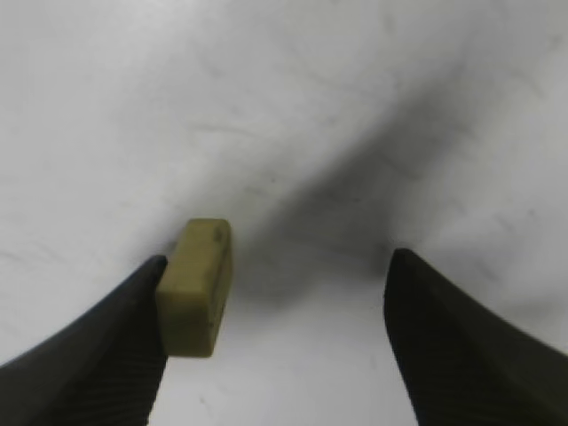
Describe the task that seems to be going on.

The gripper seems to be picking up or placing a small tan block.

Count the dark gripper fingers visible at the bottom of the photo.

two

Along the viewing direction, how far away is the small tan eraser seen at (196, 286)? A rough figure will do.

10 centimetres.

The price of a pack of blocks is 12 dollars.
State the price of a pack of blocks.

12 dollars

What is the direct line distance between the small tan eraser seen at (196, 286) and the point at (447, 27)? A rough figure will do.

8 centimetres.

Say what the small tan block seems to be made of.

possibly rubber or wood

